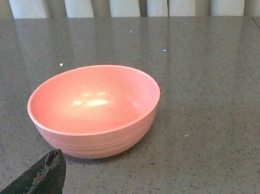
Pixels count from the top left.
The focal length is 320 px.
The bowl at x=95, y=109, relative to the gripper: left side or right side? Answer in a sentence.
The side of the gripper that the bowl at x=95, y=109 is on is the left.

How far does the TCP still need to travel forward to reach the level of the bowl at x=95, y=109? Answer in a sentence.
Looking down the gripper's axis, the fingertips are behind the bowl at x=95, y=109 by 0.251 metres.

